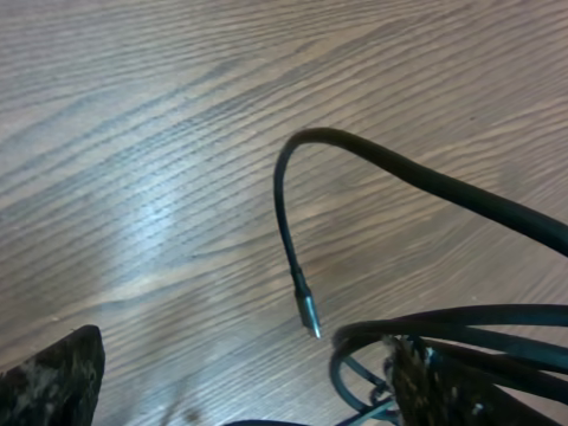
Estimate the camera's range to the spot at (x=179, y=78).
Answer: 10.3 inches
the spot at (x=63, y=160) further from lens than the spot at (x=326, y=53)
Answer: no
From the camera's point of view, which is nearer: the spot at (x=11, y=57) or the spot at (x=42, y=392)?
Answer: the spot at (x=42, y=392)
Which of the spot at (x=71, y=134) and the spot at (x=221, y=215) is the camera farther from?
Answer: the spot at (x=221, y=215)
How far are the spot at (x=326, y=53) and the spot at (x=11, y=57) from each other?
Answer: 8.8 inches
